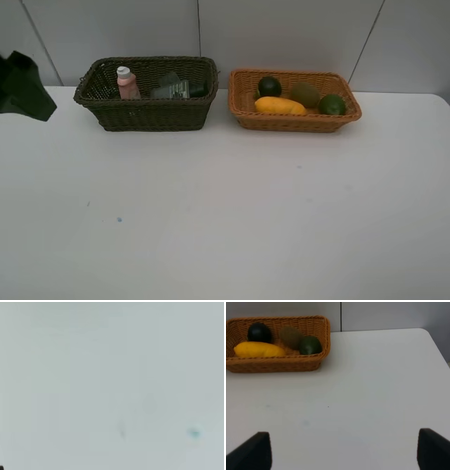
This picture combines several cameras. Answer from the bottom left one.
[request] What's the depth to the spot at pixel 87,313 in cm?
[reply] 39.3
[request] depth of the spot at pixel 25,344
(in cm)
[reply] 40.1
[request] Need depth of the spot at pixel 98,390 from the camera. (in cm)
[reply] 38.5
[request] I'd like to know the distance between the spot at pixel 87,313 and the spot at pixel 21,415. (in cm)
[reply] 13.1
